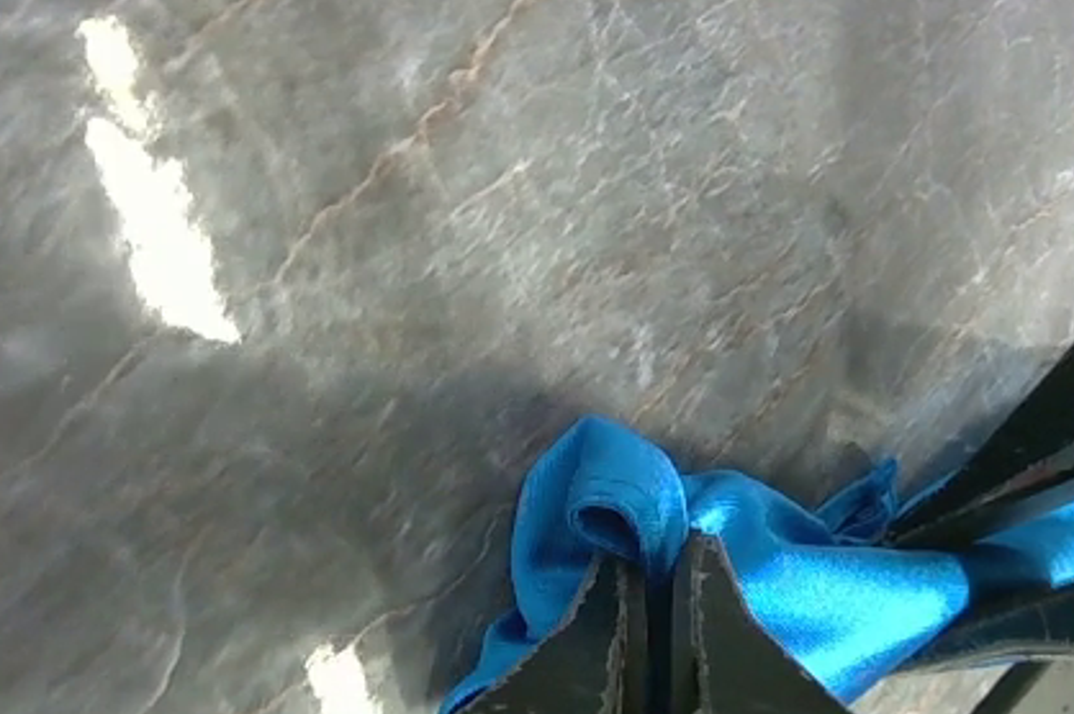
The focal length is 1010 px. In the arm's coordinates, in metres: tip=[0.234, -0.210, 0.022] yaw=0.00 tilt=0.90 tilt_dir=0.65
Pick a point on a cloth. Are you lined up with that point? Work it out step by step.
Cloth: pixel (846, 602)
Going straight down, the gripper lands at: (579, 517)
Error right in the picture ≈ 0.032 m
Error up in the picture ≈ -0.017 m
Picture right, in the arm's axes = (cos(yaw), sin(yaw)) = (cos(0.00), sin(0.00)) = (1.000, 0.000)
Picture up, in the arm's axes = (-sin(yaw), cos(yaw)) = (0.000, 1.000)
Move = error right × picture right + error up × picture up = 0.032 × (1.000, 0.000) + (-0.017) × (0.000, 1.000) = (0.032, -0.017) m
Target = tip + move = (0.234, -0.210) + (0.032, -0.017) = (0.266, -0.227) m
Distance to move = √(0.032² + (-0.017)²) = 0.036 m
Lined up (within 0.02 m)? 0.036 ≥ 0.02, so no
